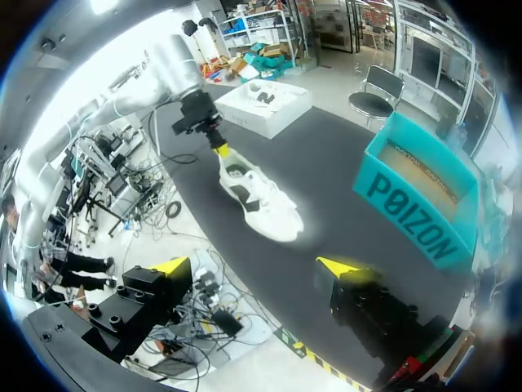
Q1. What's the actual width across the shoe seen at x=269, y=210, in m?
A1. 0.102 meters.

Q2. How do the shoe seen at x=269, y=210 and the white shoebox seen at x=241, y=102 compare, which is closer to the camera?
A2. The shoe.

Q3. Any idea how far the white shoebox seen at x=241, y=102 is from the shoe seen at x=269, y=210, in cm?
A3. 72.2 centimeters.

